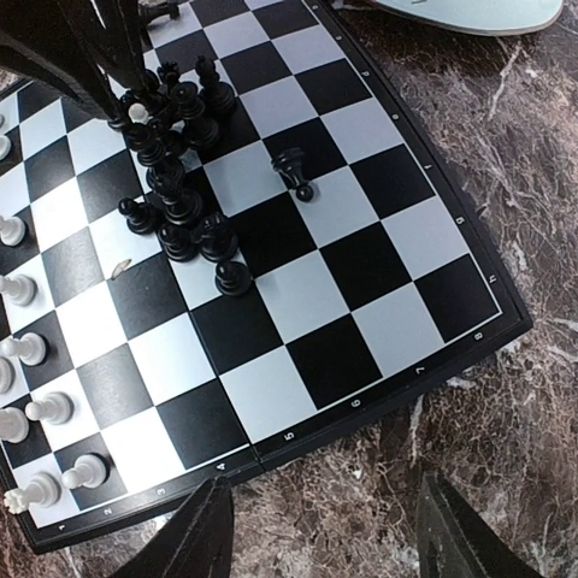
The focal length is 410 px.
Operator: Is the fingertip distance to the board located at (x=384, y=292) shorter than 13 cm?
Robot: Yep.
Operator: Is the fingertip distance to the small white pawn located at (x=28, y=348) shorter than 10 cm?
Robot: Nope.
